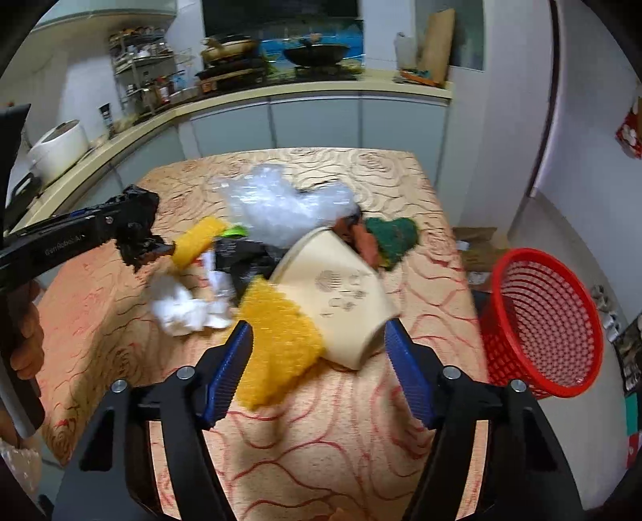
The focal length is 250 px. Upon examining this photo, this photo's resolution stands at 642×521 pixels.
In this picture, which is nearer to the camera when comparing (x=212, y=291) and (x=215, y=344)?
(x=215, y=344)

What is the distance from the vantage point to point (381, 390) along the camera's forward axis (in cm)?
15.6

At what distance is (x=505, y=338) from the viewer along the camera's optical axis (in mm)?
173

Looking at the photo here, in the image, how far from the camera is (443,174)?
0.966 meters

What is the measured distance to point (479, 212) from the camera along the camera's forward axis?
0.852 metres

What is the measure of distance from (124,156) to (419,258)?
2.925 feet

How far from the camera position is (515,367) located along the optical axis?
0.541 feet

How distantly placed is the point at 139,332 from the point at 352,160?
413 millimetres

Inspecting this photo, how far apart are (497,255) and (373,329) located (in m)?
0.985

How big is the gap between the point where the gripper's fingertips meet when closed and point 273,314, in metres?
0.038

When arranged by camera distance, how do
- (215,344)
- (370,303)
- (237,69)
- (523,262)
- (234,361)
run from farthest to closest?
(237,69)
(523,262)
(215,344)
(370,303)
(234,361)

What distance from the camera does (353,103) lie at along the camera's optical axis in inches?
32.19

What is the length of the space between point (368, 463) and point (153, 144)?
107.8 centimetres

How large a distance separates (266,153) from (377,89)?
2.091ft

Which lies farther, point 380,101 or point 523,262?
point 380,101

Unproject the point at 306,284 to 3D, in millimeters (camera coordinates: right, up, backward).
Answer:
(-9, -15, -173)

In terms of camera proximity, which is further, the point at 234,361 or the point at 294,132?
the point at 294,132

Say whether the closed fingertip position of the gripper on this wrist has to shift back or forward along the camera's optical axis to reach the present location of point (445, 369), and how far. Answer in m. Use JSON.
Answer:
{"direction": "back", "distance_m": 0.056}

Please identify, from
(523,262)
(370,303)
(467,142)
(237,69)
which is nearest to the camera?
(370,303)

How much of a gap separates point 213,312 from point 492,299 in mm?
265

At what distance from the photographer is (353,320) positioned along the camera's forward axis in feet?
0.490

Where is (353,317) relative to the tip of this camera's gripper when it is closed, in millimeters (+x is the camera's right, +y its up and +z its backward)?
(21, 3, -22)

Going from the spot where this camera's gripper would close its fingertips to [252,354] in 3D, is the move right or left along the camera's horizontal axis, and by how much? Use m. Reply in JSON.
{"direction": "left", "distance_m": 0.045}

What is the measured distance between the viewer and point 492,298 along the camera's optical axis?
0.205 metres

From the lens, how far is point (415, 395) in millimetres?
73

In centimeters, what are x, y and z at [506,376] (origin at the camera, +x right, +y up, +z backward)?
(19.4, -11.6, -18.0)

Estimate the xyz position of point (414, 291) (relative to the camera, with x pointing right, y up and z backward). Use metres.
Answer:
(0.087, -0.025, -0.214)
